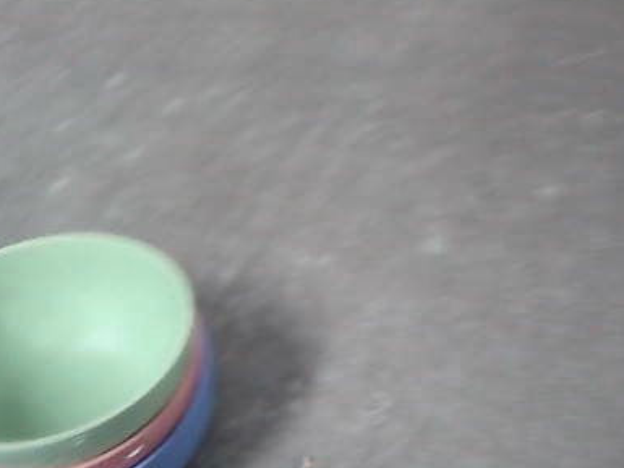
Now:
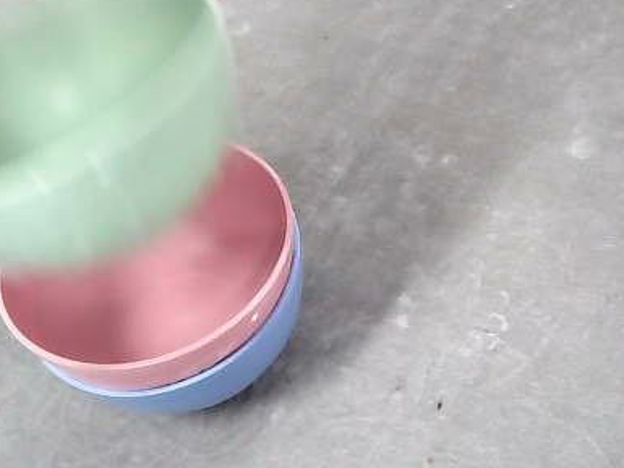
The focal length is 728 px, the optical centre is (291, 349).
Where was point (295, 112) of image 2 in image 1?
[187, 224]
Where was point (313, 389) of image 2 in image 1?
out of view
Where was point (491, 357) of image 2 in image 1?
[378, 431]
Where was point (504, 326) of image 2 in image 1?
[387, 403]
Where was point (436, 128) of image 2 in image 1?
[314, 233]
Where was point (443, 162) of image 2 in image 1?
[321, 263]
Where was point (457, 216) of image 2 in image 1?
[338, 308]
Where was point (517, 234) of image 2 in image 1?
[391, 321]
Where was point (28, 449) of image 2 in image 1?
out of view
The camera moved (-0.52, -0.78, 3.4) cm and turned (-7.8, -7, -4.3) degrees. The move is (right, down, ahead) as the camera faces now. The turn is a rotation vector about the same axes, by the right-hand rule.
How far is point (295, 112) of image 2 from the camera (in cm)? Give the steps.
Same point in image 1: (187, 224)
Lens distortion: small
With the camera's turn undone = (187, 224) rotated by (7.8, 7, 4.3) degrees = (288, 116)
Shift in x = 288 - 295 = -7 px, too small to triangulate
Depth ≈ 50.9 cm
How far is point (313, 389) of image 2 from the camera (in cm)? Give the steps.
Same point in image 1: out of view, so can't triangulate
Depth ≈ 39.9 cm
